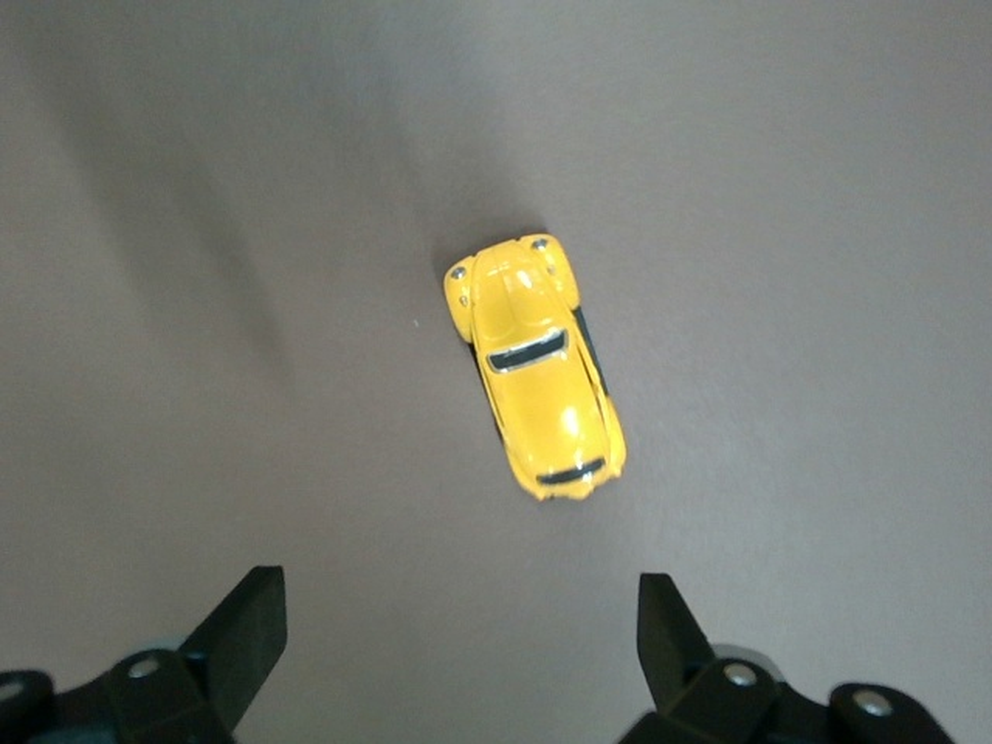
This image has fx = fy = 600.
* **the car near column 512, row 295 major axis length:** 3.9 inches
